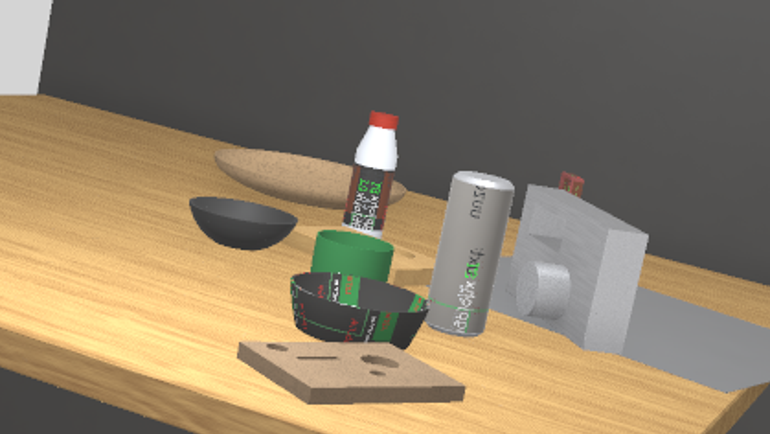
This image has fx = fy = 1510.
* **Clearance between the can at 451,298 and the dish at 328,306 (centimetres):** 3.5 cm
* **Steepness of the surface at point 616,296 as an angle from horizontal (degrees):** 90 degrees
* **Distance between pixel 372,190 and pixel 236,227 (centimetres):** 21.8 cm
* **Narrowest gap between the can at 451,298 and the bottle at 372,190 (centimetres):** 29.4 cm
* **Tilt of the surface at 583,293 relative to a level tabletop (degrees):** 90 degrees
